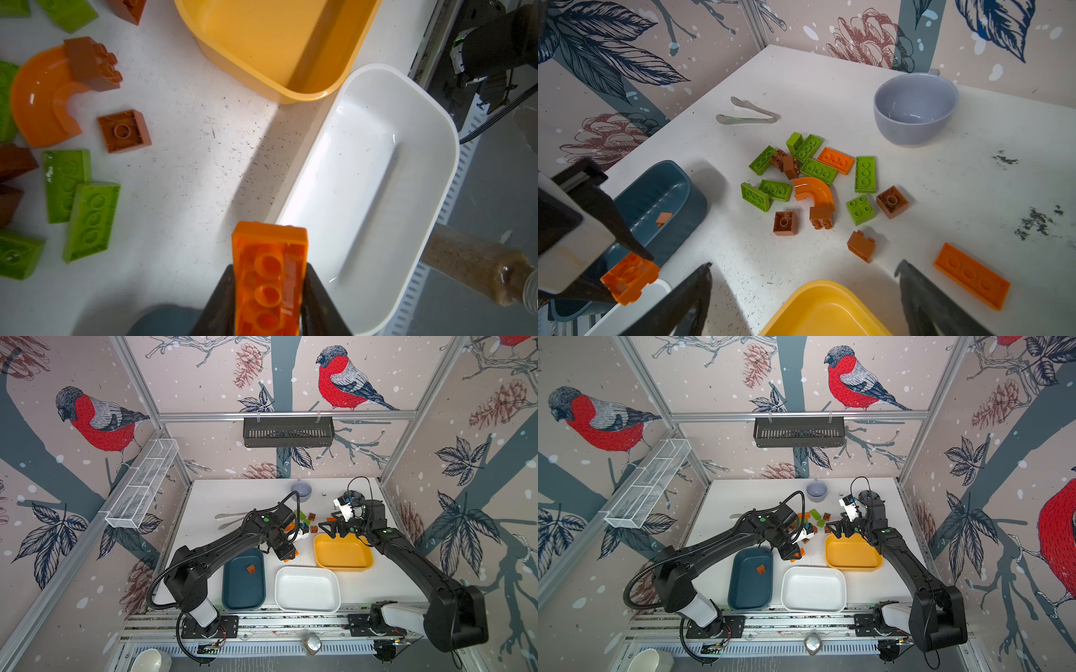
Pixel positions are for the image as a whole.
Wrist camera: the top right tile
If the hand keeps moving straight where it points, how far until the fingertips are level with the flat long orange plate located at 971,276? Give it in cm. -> 7.5
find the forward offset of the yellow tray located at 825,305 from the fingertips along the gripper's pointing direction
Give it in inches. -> 3.1
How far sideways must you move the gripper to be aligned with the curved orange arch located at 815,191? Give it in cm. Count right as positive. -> 1.8
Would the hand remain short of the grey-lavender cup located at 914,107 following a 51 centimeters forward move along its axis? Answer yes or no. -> no
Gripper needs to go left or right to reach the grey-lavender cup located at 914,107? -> right
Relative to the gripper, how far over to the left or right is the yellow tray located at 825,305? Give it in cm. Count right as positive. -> 2.6
